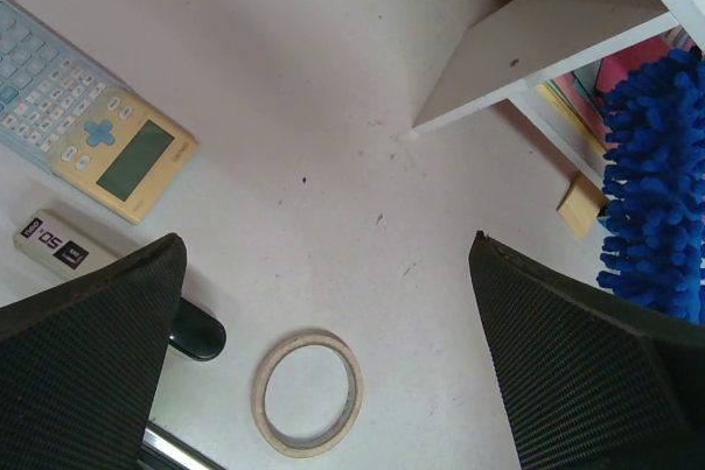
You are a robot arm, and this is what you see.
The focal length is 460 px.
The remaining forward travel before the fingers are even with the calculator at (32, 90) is 16.5cm.
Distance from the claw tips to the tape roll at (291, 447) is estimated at 27.3cm.
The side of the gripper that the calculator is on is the left.
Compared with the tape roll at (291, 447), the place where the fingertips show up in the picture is higher.
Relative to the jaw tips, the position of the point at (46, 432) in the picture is lower.
